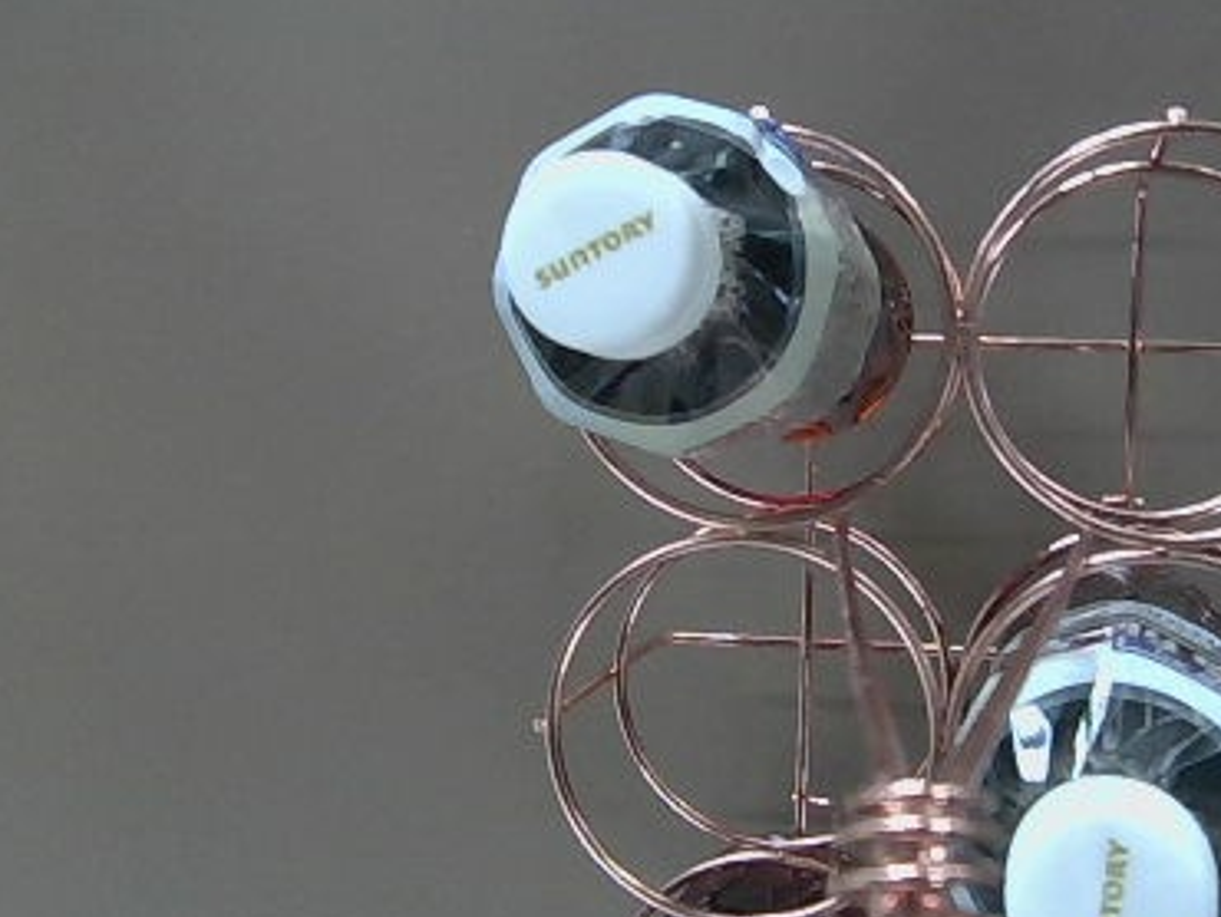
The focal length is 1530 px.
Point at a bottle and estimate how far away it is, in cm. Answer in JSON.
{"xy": [697, 295], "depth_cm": 26.7}
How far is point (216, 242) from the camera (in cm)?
48.6
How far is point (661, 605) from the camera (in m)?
0.476
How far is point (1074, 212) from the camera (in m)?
0.456
